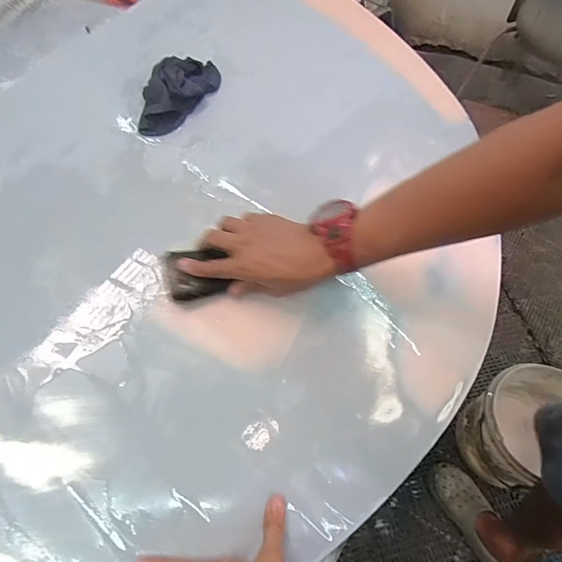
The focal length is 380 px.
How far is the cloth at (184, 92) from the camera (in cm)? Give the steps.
Edge pixels: (138, 132), (211, 61)
True size ≈ 15.7 cm
Apparent size = √((211 - 138)² + (132 - 61)²) = 102 px
Depth = focal length × true size / apparent size = 380 × 15.7 / 102 = 58.5 cm
